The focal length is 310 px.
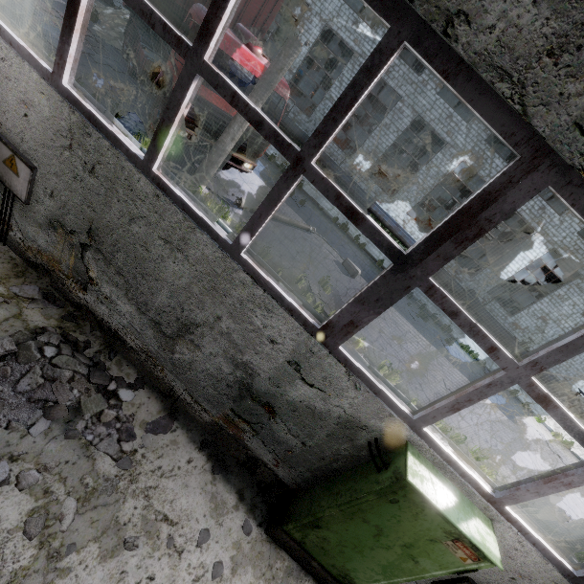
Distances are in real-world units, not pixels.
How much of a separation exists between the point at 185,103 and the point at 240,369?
9.79ft

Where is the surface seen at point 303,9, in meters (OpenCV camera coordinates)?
(1.36, -32.72, 35.77)

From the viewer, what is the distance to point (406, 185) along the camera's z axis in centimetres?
2363

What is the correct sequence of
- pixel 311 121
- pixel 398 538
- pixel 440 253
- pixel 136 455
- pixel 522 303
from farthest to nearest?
pixel 522 303
pixel 311 121
pixel 136 455
pixel 398 538
pixel 440 253

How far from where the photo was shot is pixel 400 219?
24687mm

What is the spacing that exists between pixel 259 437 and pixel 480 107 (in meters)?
4.34

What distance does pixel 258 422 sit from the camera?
4.19m

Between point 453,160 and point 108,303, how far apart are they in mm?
24620

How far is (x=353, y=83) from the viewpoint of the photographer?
2.42 m

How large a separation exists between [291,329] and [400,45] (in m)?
2.63

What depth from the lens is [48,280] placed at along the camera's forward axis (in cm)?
454

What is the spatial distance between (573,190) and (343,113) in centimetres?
178

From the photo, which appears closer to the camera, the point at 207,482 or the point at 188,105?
the point at 188,105

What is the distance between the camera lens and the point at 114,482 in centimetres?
357

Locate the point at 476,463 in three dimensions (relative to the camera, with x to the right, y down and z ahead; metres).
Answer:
(5.74, 5.36, 9.57)

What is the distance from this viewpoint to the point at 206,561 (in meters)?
3.65

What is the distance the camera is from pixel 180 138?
849 cm

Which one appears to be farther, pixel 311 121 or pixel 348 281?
pixel 311 121

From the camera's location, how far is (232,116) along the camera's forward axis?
341 inches

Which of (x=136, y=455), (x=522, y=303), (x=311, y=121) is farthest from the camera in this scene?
(x=522, y=303)

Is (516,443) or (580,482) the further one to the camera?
(516,443)

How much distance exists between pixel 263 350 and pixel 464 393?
2180 millimetres

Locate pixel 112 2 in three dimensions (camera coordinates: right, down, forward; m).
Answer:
(-9.39, -15.14, 16.04)
